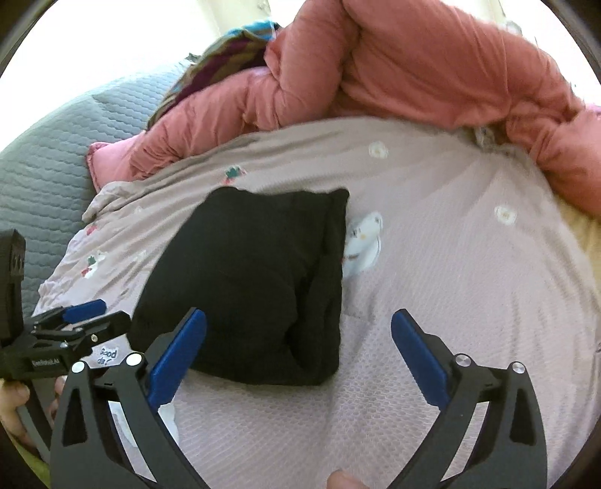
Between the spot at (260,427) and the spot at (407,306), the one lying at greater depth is the spot at (407,306).
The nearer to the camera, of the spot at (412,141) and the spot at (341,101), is the spot at (412,141).
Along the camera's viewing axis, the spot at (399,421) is 4.3 in out.
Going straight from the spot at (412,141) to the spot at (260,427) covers 17.9 in.
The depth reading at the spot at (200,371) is 6.8 in.
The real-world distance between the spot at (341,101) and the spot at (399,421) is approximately 22.8 in.
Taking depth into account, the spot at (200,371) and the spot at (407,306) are 7.5 in apart.
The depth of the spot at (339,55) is 13.6 in.
